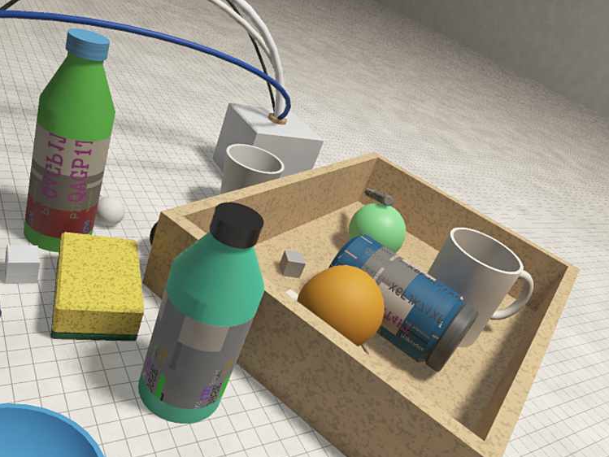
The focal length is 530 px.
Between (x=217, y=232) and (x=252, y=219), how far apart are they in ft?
0.074

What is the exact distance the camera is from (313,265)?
582 millimetres

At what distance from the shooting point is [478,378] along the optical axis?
20.23 inches

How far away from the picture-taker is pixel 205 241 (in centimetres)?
31.7

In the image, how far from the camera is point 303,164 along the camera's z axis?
700 mm

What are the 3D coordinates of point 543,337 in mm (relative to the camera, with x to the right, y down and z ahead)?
(210, 96, 474)

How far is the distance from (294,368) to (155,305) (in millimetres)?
136

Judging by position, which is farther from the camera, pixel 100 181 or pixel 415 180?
pixel 415 180

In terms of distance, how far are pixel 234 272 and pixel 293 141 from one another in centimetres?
38.1

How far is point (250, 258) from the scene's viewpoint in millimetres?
320

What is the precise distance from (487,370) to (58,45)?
830 millimetres

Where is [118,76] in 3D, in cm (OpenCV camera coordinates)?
(-30.5, -24.9, 87.0)

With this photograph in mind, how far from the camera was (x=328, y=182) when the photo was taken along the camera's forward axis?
64.6cm

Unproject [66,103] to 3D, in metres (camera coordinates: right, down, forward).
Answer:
(-0.178, -0.093, 0.397)

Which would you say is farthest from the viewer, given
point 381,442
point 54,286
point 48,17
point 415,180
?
point 415,180

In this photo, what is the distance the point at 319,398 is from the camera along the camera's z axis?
0.385 meters

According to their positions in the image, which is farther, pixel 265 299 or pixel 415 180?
pixel 415 180

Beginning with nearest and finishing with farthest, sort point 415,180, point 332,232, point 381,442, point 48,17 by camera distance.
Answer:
point 381,442 < point 48,17 < point 332,232 < point 415,180

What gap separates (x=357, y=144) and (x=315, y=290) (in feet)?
2.062

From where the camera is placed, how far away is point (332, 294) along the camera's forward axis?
1.350 feet

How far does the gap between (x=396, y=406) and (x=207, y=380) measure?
0.124 meters

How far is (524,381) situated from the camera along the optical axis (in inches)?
16.01

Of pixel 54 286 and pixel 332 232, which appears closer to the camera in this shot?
pixel 54 286
